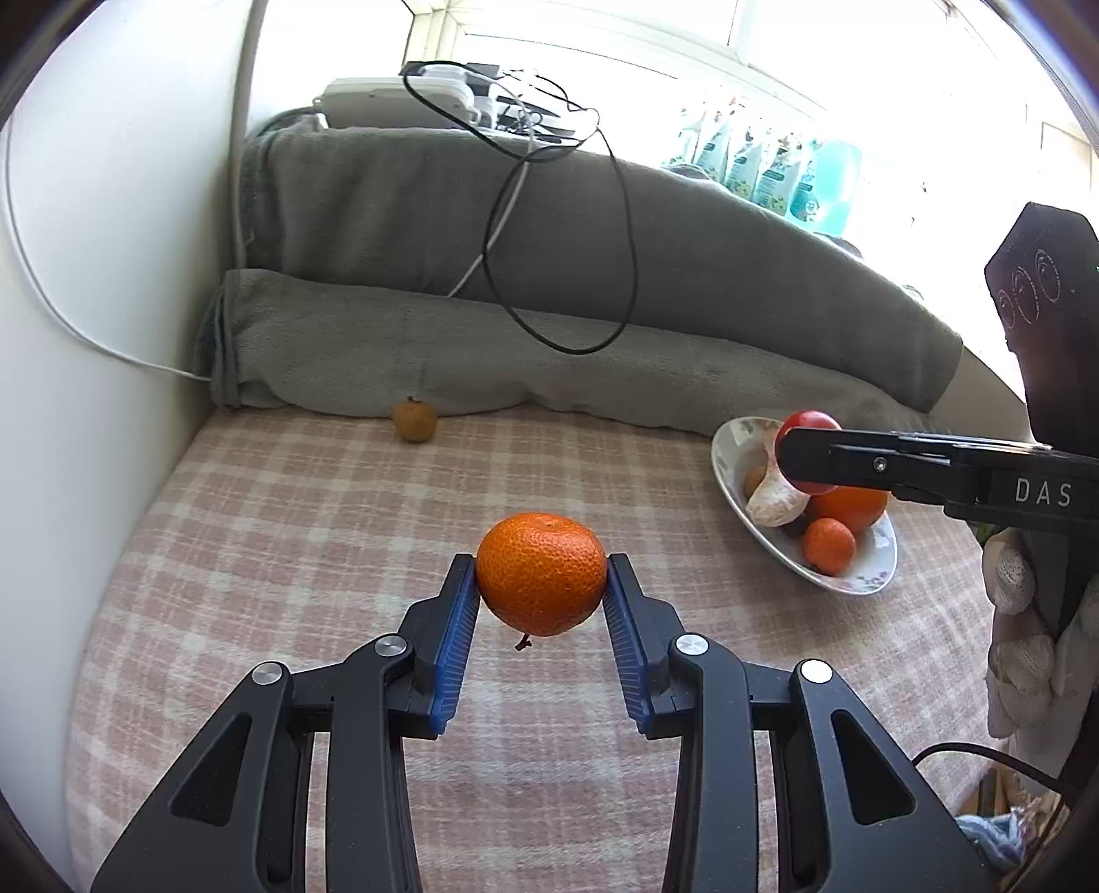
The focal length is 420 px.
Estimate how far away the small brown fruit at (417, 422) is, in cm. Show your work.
Physical span ≈ 3.0 cm
Opposite edges: (392, 412), (435, 429)
Span in the image = sqrt((435 - 392)^2 + (429 - 412)^2) = 46 px
Depth = focal length * physical span / span in the image = 420 * 3.0 / 46 = 27.4 cm
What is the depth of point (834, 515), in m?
0.251
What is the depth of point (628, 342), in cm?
30.3
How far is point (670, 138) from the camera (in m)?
0.534
